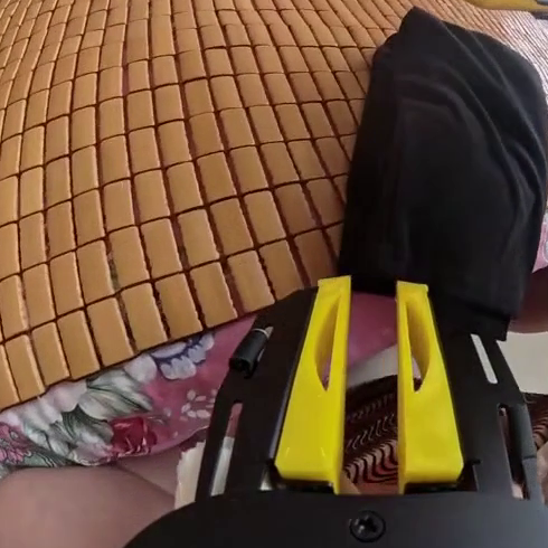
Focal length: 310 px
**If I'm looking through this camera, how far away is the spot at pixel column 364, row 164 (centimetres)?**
around 23.3 centimeters

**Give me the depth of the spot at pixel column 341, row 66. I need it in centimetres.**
around 28.2 centimeters

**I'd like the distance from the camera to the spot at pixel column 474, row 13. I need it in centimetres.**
around 38.8 centimeters

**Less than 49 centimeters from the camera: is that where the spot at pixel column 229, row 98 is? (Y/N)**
Y

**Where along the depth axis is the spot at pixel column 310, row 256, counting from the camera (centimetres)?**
around 22.6 centimeters

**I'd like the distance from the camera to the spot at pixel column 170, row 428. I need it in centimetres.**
around 21.5 centimeters

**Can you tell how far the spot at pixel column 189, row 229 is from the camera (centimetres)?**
around 22.1 centimeters

